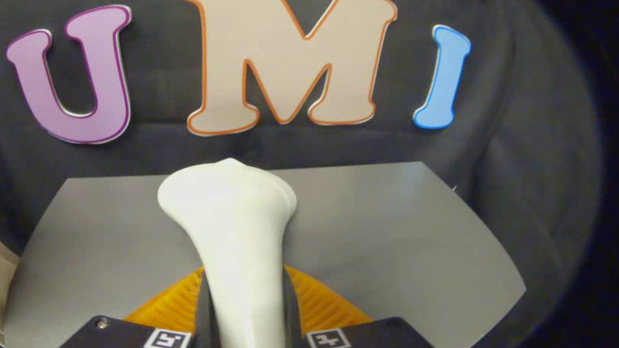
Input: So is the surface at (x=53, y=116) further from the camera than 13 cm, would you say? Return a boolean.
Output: true
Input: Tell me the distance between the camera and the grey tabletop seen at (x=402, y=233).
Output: 23.6 cm
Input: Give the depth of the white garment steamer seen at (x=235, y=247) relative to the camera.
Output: 14.3 cm
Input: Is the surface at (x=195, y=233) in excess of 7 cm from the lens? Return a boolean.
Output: true
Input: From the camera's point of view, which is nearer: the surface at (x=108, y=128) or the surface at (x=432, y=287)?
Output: the surface at (x=432, y=287)
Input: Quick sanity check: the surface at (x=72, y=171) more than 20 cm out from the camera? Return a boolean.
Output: true
